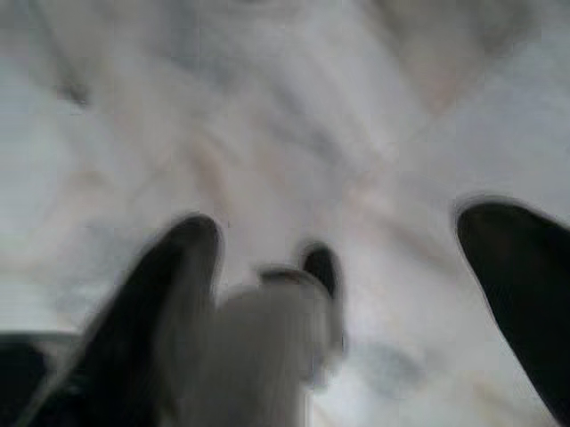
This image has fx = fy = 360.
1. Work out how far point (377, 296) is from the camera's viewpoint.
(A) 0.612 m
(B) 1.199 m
(A) 0.612 m
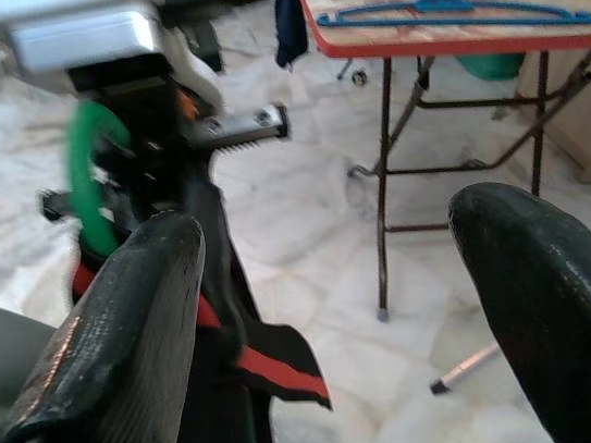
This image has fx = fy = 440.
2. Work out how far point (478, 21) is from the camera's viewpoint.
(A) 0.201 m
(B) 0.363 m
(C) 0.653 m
(C) 0.653 m
